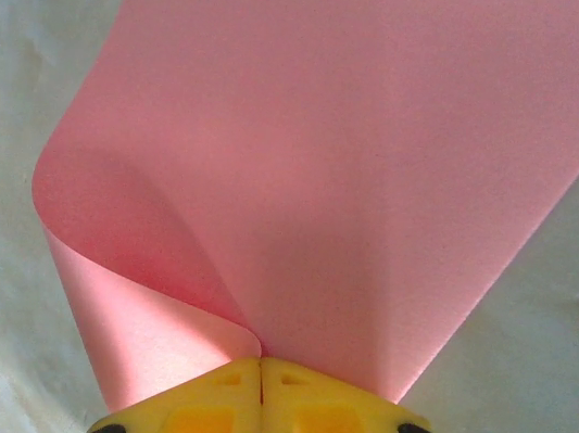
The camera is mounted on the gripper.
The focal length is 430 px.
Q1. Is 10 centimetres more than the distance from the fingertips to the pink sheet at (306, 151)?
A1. Yes

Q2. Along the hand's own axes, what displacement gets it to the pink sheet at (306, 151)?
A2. Right 0.9 centimetres, up 4.9 centimetres and forward 0.9 centimetres

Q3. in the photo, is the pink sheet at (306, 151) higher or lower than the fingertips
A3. Higher

